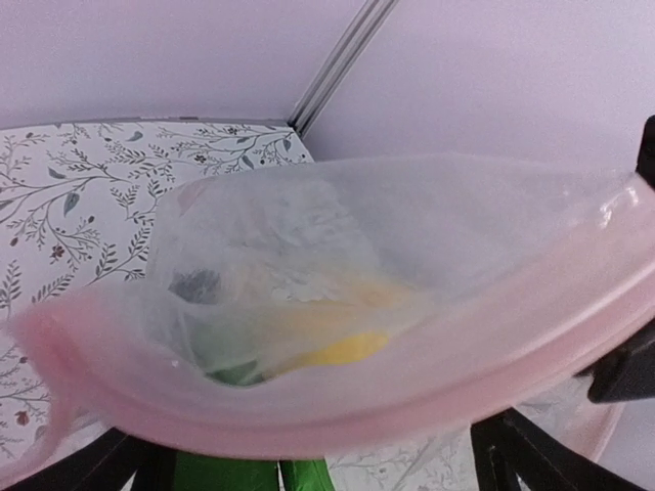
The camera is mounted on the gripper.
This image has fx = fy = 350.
the spot at pixel x=160, y=115 z-depth (cm): 45
the spot at pixel x=460, y=457 depth estimate (cm): 36
the spot at pixel x=170, y=139 camera depth (cm): 42
3D dist the spot at pixel x=138, y=77 to the spot at pixel x=501, y=151 (cm): 48
point-to-point distance the spot at pixel x=460, y=457–the spot at pixel x=170, y=139 (cm): 55
